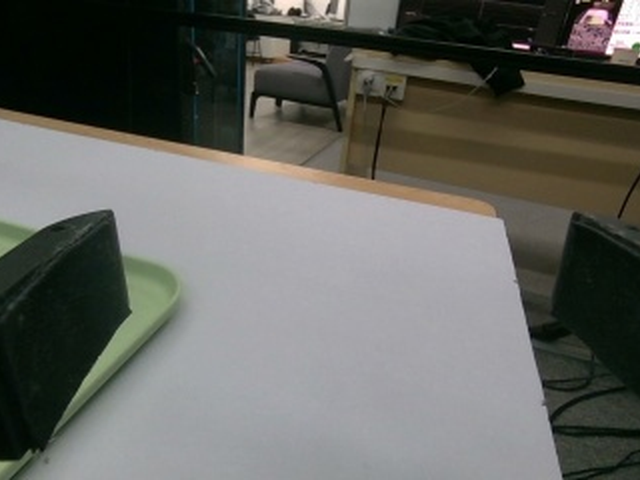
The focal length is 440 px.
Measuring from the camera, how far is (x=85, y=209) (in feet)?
1.222

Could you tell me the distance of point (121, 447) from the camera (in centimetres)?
18.0

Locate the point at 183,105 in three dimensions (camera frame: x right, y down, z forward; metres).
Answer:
(-0.433, -0.427, 1.368)

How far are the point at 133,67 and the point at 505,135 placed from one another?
119.5 cm

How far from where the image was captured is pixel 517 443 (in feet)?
0.648

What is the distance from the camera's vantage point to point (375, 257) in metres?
0.341

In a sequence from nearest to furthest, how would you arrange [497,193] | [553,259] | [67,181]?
[67,181] < [497,193] < [553,259]

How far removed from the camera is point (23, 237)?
304 millimetres

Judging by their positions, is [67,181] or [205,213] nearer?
[205,213]

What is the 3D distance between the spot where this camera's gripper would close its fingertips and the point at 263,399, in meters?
0.123

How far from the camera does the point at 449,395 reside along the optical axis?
220 millimetres

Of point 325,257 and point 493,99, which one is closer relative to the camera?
point 325,257

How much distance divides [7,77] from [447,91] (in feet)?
4.090

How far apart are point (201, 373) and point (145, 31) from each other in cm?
129.7

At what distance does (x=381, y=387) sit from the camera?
0.724 feet

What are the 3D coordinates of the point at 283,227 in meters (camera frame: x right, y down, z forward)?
(-0.032, -0.011, 0.374)

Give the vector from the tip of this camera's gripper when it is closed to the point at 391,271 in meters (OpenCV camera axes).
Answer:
(0.045, 0.017, 0.212)

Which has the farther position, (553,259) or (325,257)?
(553,259)

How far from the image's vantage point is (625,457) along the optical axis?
3.404 feet

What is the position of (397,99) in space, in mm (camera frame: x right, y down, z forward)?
(263, -482, 1486)

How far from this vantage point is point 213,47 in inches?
58.37

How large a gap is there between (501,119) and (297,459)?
148.0 centimetres

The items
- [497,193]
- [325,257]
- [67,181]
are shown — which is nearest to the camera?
[325,257]

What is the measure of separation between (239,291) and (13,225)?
0.564ft

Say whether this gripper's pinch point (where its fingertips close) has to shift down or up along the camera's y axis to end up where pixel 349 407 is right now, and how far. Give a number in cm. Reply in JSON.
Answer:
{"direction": "down", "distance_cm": 7.3}

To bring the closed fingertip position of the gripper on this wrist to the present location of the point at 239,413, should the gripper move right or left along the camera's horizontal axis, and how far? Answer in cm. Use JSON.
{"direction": "left", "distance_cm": 4.5}

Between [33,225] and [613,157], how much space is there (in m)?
1.593
